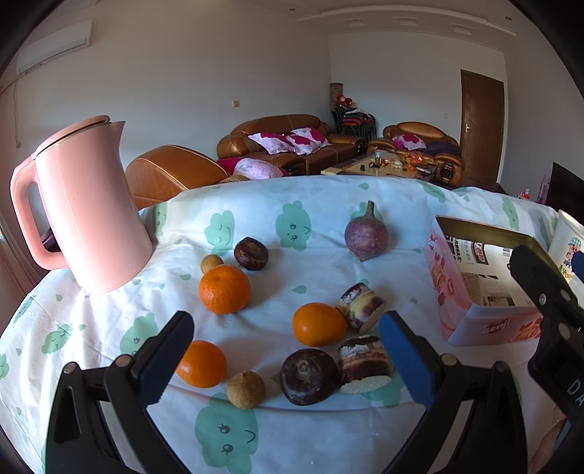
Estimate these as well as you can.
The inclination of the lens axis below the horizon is 33 degrees.
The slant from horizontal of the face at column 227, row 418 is 0 degrees.
